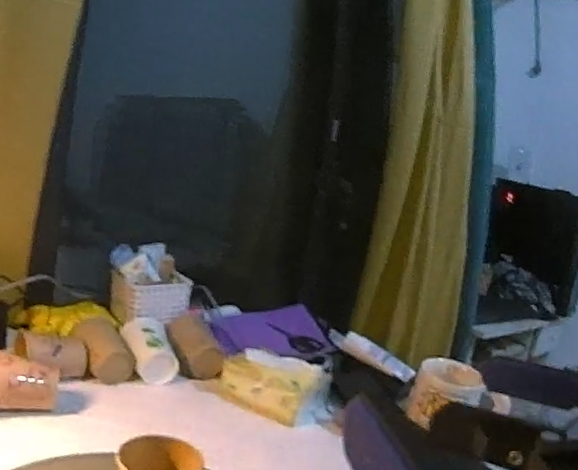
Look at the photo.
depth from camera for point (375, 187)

1.326 m

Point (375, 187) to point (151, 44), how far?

0.705 m

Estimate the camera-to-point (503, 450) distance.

0.155 m

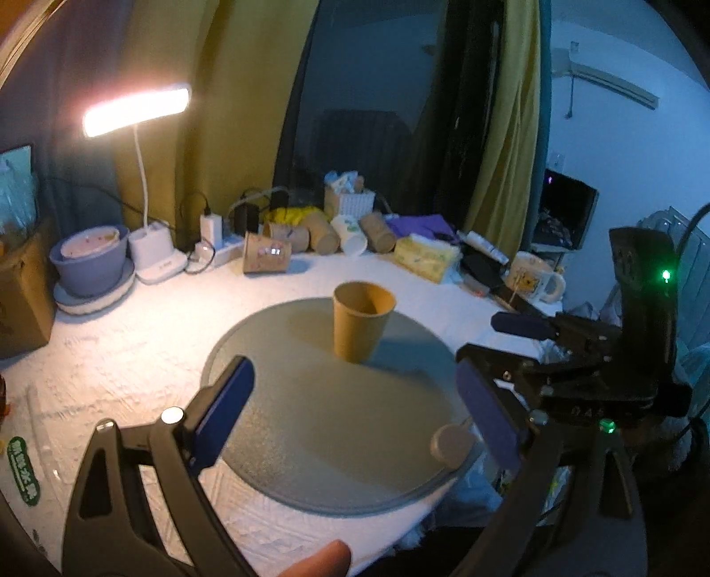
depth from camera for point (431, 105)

1.033 m

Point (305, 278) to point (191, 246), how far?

0.253 m

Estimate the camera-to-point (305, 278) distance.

0.474 m

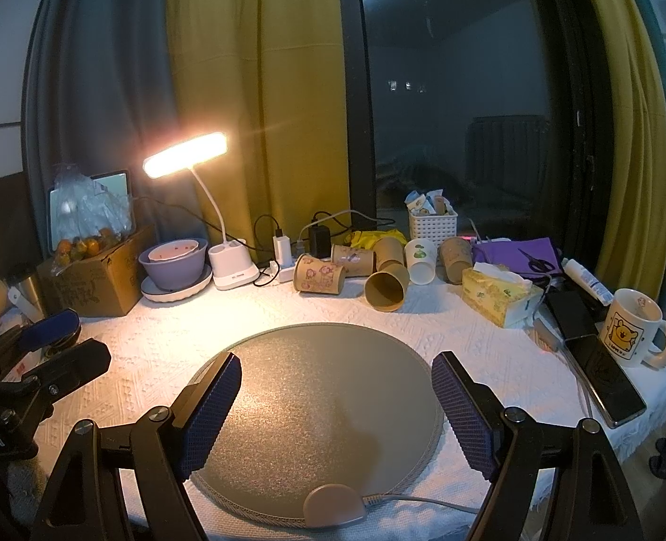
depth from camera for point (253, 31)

0.442 m

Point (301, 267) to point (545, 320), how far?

0.438 m

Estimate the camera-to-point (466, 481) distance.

0.191 m

